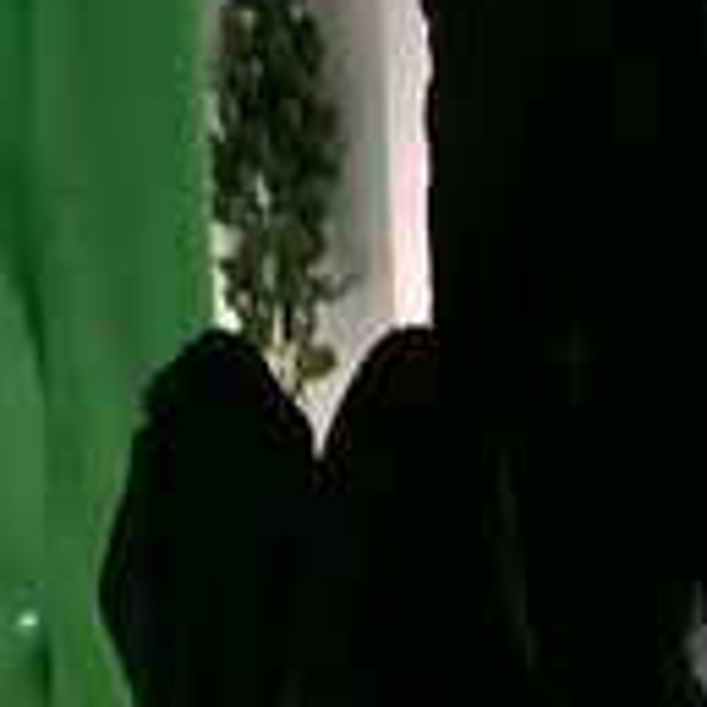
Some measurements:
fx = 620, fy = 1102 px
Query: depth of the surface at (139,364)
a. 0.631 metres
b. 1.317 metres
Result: b
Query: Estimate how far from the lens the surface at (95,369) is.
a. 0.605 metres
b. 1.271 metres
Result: b
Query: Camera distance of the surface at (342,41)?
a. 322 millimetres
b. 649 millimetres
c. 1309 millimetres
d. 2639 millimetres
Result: d
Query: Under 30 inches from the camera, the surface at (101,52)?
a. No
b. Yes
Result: a
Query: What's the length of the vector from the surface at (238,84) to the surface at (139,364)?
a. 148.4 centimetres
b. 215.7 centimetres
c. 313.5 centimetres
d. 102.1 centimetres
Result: a
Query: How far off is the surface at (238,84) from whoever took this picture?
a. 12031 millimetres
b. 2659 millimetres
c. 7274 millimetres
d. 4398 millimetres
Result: b
